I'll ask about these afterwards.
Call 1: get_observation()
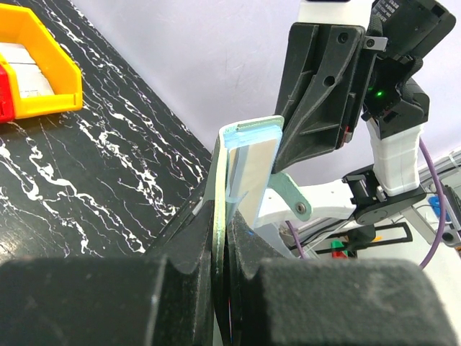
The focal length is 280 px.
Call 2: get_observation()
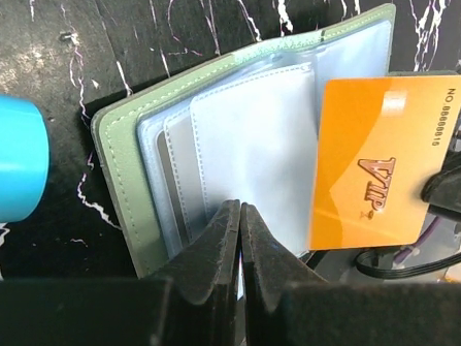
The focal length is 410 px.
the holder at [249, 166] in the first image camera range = 0.181 m
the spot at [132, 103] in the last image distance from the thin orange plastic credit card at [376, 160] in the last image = 0.101 m
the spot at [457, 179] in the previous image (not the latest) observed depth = 0.611 m
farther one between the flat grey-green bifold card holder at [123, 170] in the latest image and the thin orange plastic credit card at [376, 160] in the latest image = the thin orange plastic credit card
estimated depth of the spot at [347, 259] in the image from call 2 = 0.305 m
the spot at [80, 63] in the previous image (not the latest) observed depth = 0.615 m
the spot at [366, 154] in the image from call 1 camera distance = 0.697 m
